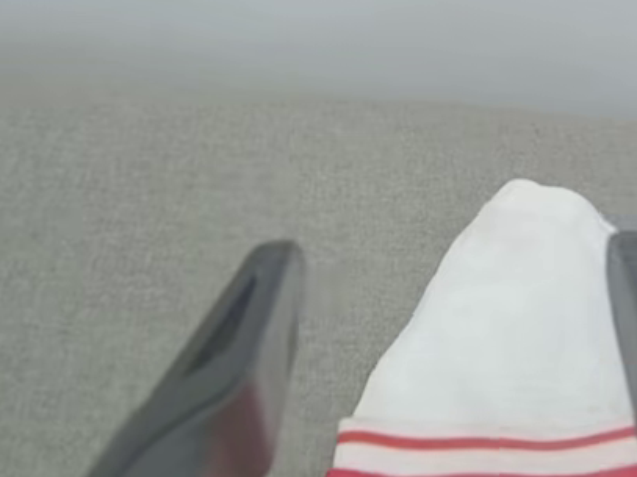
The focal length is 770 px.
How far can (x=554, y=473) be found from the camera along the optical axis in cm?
24.7

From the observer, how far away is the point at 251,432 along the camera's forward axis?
3.33 inches

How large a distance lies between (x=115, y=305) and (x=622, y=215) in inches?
8.60

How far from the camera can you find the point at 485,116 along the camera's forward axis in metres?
0.404

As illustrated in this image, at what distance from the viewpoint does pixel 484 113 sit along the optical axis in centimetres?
40.7

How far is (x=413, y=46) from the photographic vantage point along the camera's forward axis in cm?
55.6

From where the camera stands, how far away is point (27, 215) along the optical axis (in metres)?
0.333

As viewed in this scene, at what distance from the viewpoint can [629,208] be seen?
13.60 inches

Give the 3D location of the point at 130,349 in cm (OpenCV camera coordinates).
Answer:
(-6.2, 3.7, 28.6)

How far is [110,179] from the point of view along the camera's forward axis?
1.149 ft

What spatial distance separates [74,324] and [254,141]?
0.123 meters

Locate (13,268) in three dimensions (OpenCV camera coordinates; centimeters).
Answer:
(-10.9, 1.0, 31.2)

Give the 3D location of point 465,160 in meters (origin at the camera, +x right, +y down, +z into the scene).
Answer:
(0.072, -0.039, 0.372)

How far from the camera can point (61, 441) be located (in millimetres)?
263

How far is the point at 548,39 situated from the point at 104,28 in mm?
312
